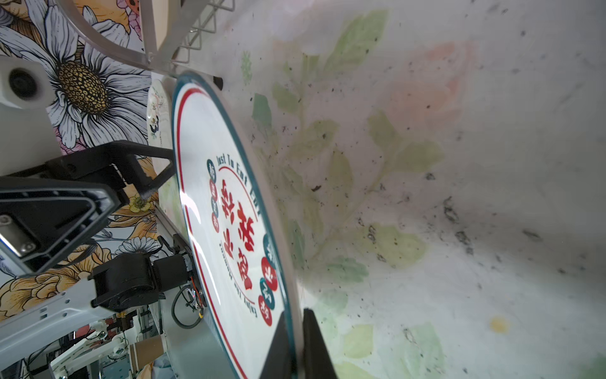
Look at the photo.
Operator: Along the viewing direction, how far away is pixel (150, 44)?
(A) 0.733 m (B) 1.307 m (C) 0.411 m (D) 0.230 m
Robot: D
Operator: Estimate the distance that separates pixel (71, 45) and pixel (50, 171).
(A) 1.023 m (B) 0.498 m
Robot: B
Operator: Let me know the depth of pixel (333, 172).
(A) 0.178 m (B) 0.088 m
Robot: A
